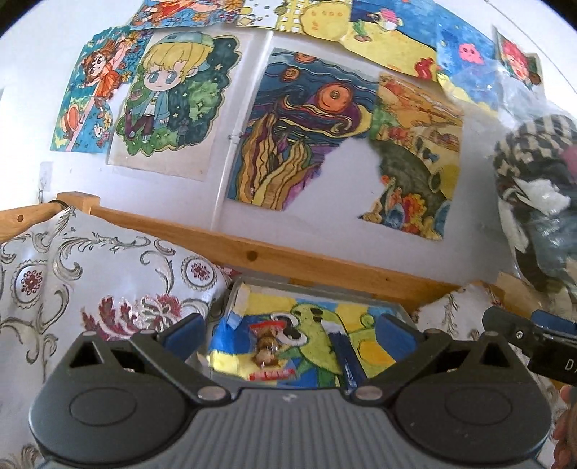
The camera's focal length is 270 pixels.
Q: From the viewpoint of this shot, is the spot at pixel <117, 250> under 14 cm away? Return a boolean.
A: false
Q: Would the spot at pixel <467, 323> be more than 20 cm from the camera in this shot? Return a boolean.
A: true
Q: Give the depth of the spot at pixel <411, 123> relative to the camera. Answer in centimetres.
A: Its depth is about 53.6 cm.
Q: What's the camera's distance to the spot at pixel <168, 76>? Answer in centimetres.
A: Looks like 47.1 cm.
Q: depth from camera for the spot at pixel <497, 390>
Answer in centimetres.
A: Approximately 4.7 cm.
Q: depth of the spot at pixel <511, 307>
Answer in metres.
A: Close to 0.509 m.
